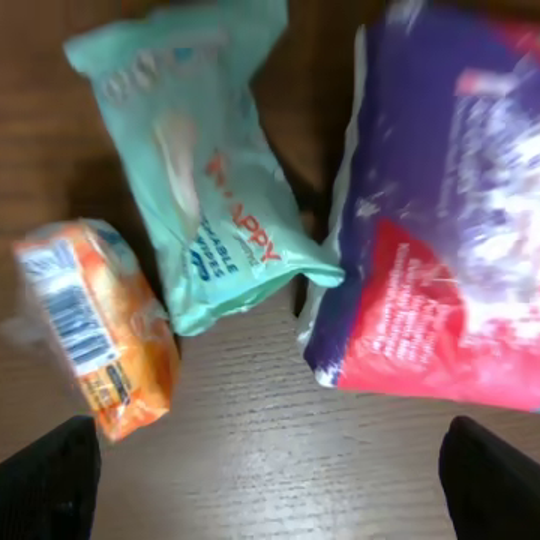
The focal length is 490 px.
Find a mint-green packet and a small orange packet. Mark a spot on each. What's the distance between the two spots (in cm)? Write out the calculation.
Mint-green packet: at (207, 167), depth: about 16.6 cm
Small orange packet: at (93, 330), depth: about 16.5 cm
Difference in the image plane: about 6.8 cm
Depth difference = 16.6 - 16.5 = 0.1 cm
Distance = sqrt(difference in the image plane^2 + depth difference^2) = sqrt(6.8^2 + 0.1^2) = 6.8 cm
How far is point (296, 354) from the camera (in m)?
0.22
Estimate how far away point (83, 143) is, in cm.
20.4
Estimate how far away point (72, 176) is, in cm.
20.5
